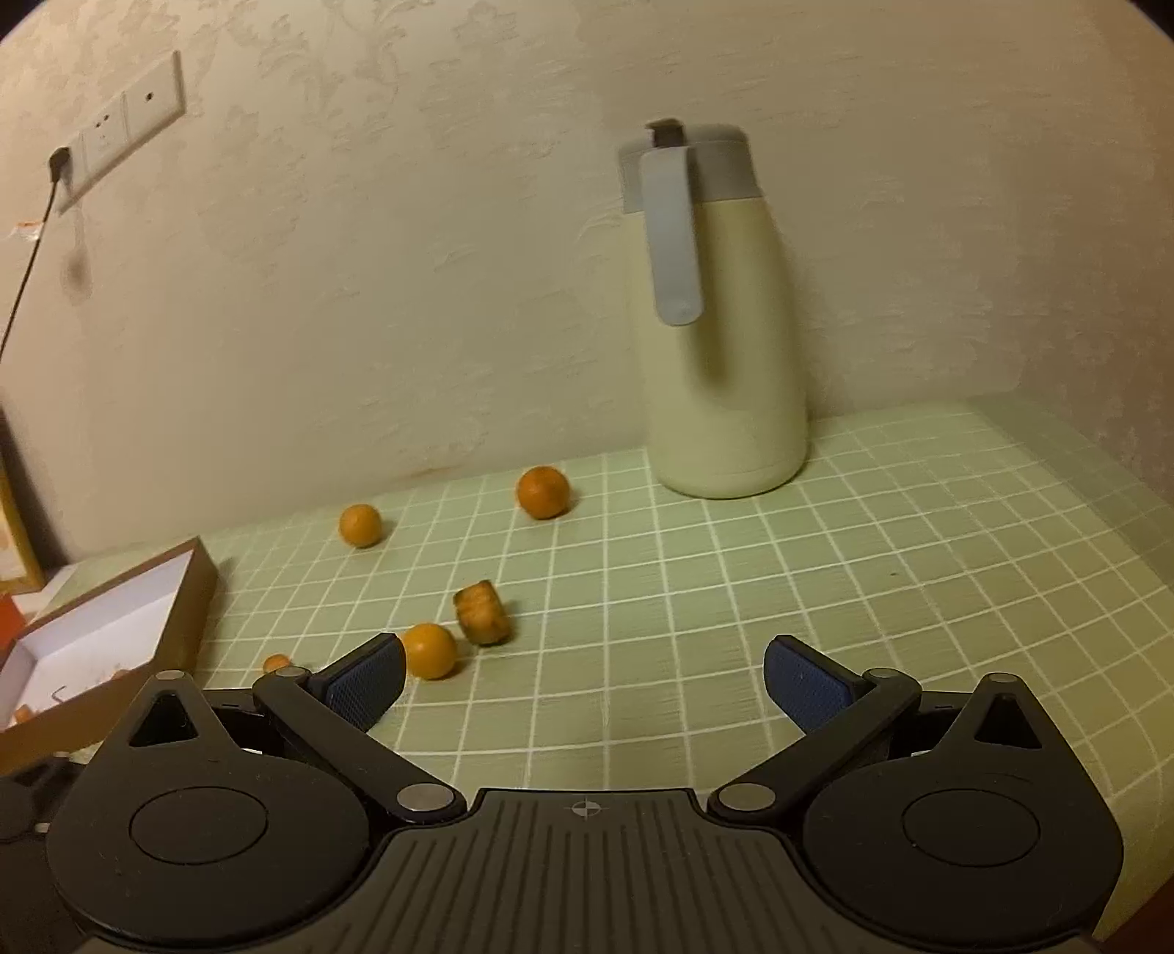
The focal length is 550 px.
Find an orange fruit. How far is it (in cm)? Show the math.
Position in the image: (544, 492)
Endpoints: (517, 501), (568, 484)
Size in the image = √((568 - 517)² + (501 - 484)²) = 54 px
Real size ≈ 4.2 cm
Distance from the camera = focal length · real size / size in the image = 550 · 4.2 / 54 = 42.8 cm
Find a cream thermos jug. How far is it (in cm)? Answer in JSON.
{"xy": [719, 269], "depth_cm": 31.8}
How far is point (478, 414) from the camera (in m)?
0.53
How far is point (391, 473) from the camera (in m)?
0.56
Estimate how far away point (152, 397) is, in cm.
51.5
